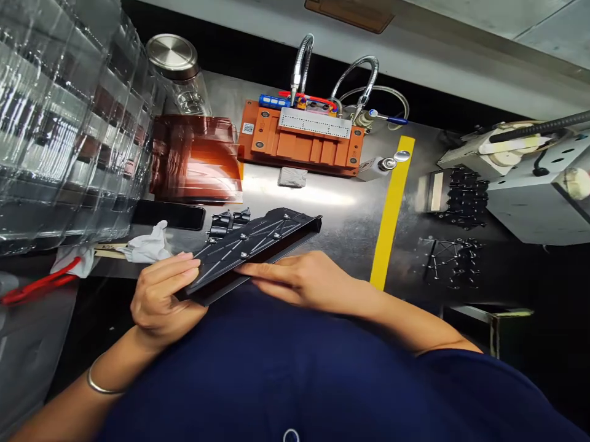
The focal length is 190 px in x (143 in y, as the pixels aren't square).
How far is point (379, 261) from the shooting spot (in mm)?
608

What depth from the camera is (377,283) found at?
23.86 inches

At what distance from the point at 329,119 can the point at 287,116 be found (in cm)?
9.8

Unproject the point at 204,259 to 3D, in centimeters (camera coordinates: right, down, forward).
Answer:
(-9.9, 5.6, 20.3)

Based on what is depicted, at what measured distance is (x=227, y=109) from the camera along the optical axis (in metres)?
0.473

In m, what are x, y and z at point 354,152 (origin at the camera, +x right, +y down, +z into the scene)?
(0.140, -0.219, 0.482)

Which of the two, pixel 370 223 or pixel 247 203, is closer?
pixel 247 203

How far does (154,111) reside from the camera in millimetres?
378

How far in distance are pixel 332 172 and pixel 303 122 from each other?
7.05 inches

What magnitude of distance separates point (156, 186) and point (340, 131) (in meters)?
0.456

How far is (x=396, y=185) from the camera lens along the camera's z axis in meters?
0.616

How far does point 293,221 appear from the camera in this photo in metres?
0.238

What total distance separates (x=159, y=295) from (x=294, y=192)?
455mm

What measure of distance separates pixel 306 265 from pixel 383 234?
47.9cm

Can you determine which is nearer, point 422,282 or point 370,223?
point 370,223

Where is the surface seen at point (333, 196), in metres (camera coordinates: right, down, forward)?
(0.110, -0.094, 0.573)

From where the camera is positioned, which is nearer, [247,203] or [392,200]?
[247,203]

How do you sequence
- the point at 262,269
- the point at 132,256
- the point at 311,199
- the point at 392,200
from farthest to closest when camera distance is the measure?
the point at 392,200 → the point at 311,199 → the point at 132,256 → the point at 262,269

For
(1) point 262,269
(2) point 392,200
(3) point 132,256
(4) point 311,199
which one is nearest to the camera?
(1) point 262,269

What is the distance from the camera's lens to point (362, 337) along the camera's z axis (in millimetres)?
236

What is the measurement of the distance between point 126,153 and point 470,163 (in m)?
0.844

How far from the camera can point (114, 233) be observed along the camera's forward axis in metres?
0.355

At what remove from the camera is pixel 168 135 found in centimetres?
41.0
